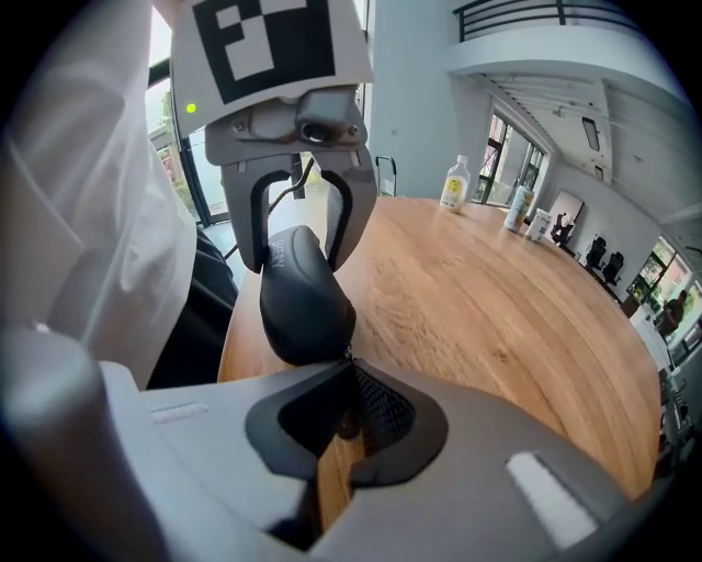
Prompt: how far is it the surface at column 252, row 274 to the surface at column 274, row 359
In cm, please. Answer in JSON.
Response: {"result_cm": 12.9}

Prompt: Find which of the surface at column 274, row 359 and the case located at column 302, row 298 lies farther from the camera. Answer in JSON.
Response: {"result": "surface at column 274, row 359"}

Prompt: If I'm looking through this camera, how far away is the surface at column 353, row 280? In cm, please. Answer in JSON.
Response: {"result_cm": 20.5}

